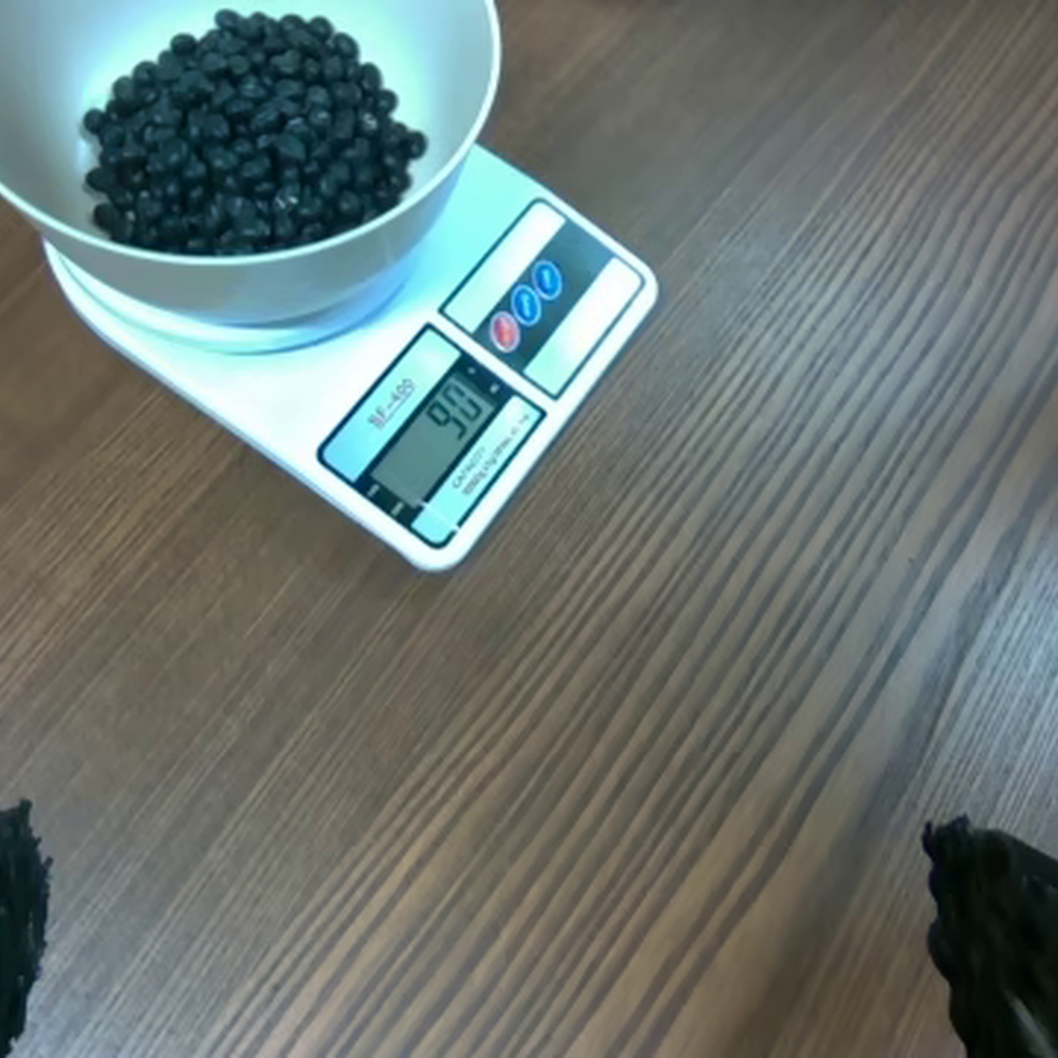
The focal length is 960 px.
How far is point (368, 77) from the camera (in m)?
0.35
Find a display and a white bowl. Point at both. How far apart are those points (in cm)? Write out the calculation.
Display: pixel (456, 412), depth ≈ 34.3 cm
White bowl: pixel (24, 57), depth ≈ 30.5 cm
Difference across the image ≈ 17.7 cm
Depth difference = 34.3 - 30.5 = 3.8 cm
Total distance = √(difference across the image² + depth difference²) = √(17.7² + 3.8²) = 18.1 cm
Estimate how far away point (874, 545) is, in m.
0.37
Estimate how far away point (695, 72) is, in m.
0.43
